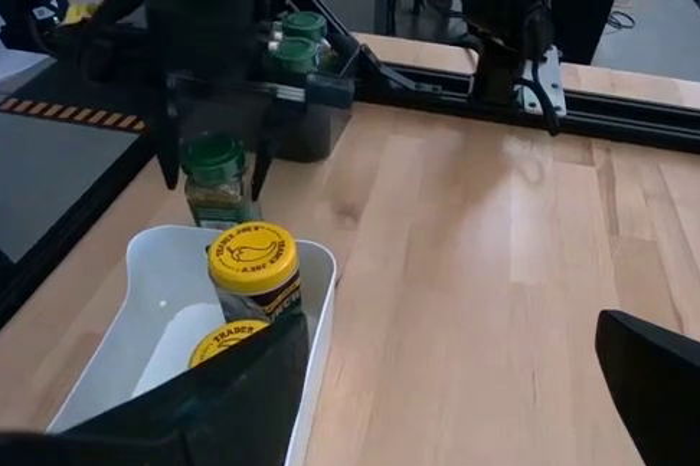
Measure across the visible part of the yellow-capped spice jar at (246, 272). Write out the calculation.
True size ≈ 4.6 cm
Opposite edges: (211, 276), (297, 268)
Size in pixels = √((297 - 211)² + (276 - 268)²) = 86 px
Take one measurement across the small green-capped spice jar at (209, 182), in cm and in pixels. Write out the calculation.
True size ≈ 4.1 cm
Opposite edges: (186, 188), (243, 174)
Size in pixels = √((243 - 186)² + (188 - 174)²) = 59 px
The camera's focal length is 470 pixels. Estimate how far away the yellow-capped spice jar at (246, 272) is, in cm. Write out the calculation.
Depth = focal length · true size / size in pixels = 470 · 4.6 / 86 = 25.1 cm
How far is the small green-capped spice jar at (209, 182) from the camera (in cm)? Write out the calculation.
Depth = focal length · true size / size in pixels = 470 · 4.1 / 59 = 32.7 cm
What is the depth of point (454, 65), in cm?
66.9
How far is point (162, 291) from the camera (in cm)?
33.5
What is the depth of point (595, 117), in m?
0.564
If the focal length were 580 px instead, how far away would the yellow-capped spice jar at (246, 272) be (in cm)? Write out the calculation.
Depth = focal length · true size / size in pixels = 580 · 4.6 / 86 = 31.0 cm
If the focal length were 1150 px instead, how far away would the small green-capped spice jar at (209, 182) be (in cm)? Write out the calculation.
Depth = focal length · true size / size in pixels = 1150 · 4.1 / 59 = 79.9 cm
